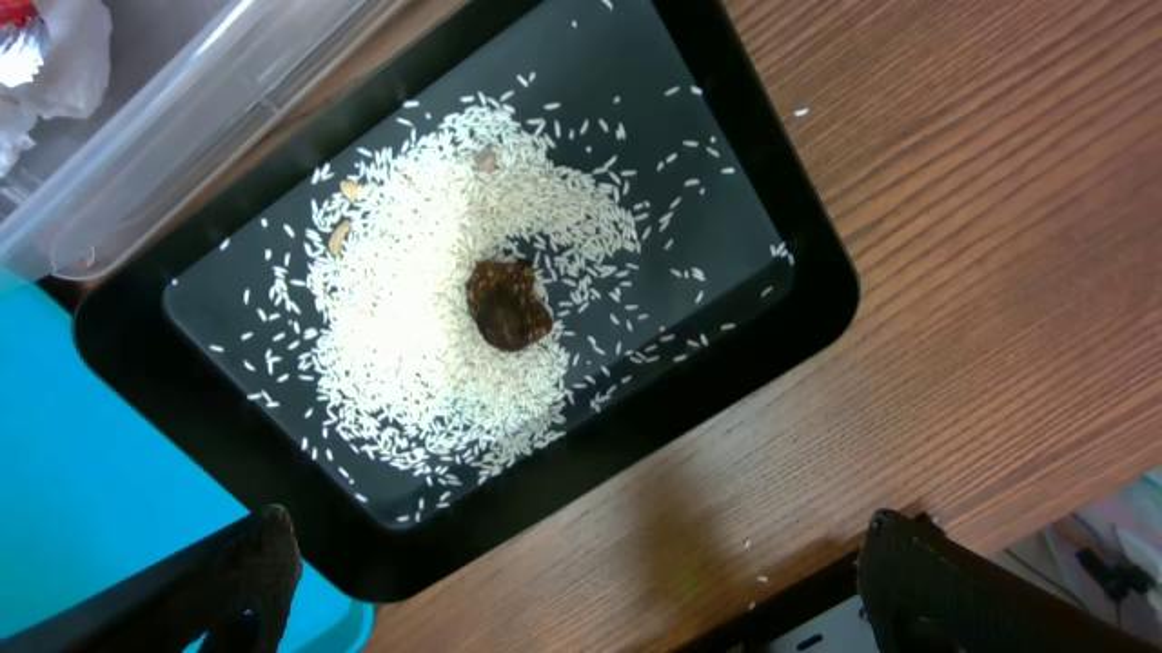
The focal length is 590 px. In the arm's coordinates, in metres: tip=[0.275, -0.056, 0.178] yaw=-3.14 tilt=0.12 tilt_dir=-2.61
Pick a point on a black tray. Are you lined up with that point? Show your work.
Black tray: at (382, 559)
Where the gripper would land: (535, 256)
Gap right in the picture ~ -0.081 m
Gap up in the picture ~ -0.153 m
Picture right, in the arm's axes = (cos(yaw), sin(yaw)) = (cos(-3.14), sin(-3.14)) = (-1.000, -0.002)
Picture up, in the arm's axes = (-sin(yaw), cos(yaw)) = (0.002, -1.000)
Move = gap right * picture right + gap up * picture up = -0.081 * (-1.000, -0.002) + (-0.153) * (0.002, -1.000) = (0.081, 0.153) m
Target = tip + move = (0.275, -0.056) + (0.081, 0.153) = (0.356, 0.097) m
Distance to move = sqrt(0.081**2 + 0.153**2) = 0.173 m
Lined up (within 0.02 m)? 0.173 >= 0.02, so no
